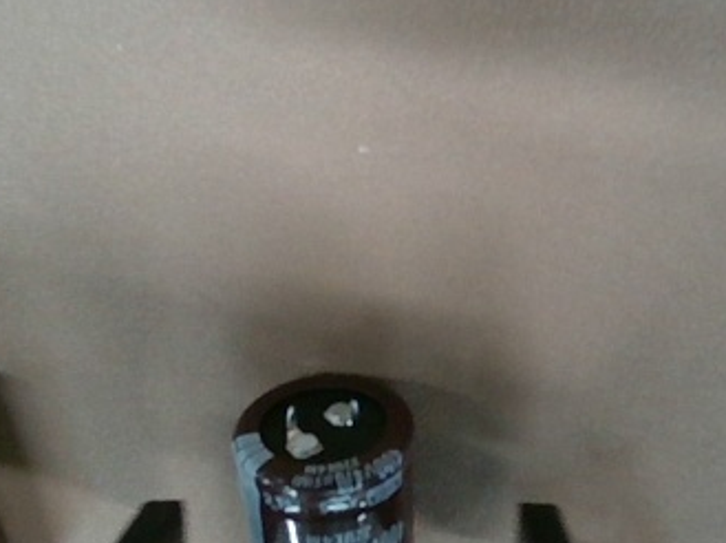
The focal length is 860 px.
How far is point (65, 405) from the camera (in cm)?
16.8
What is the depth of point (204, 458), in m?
0.169
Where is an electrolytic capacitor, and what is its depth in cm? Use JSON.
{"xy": [318, 442], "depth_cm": 14.2}
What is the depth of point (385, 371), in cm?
15.5
